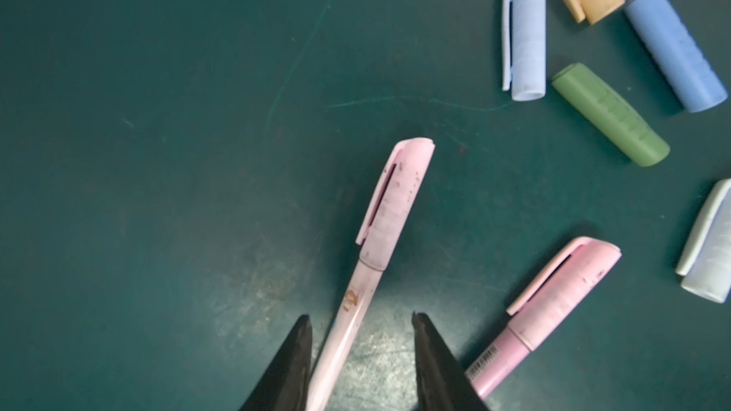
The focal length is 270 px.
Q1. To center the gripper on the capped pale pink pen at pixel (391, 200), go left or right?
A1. Looks like right.

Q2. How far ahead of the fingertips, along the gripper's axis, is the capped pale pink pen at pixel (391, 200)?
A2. It's 1.6 in.

